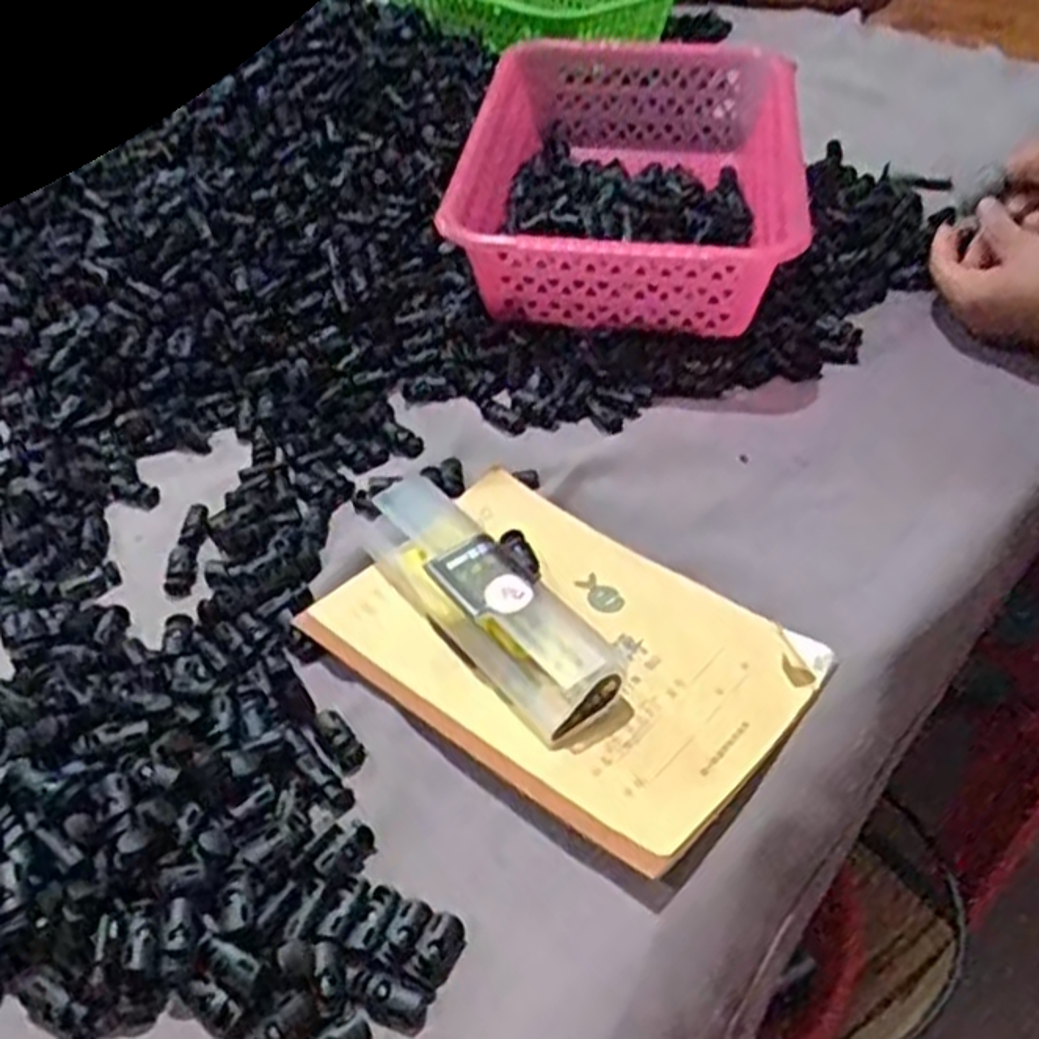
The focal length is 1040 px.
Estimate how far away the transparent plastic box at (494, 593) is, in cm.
48.2
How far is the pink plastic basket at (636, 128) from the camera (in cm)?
70.1
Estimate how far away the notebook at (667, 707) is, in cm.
47.9
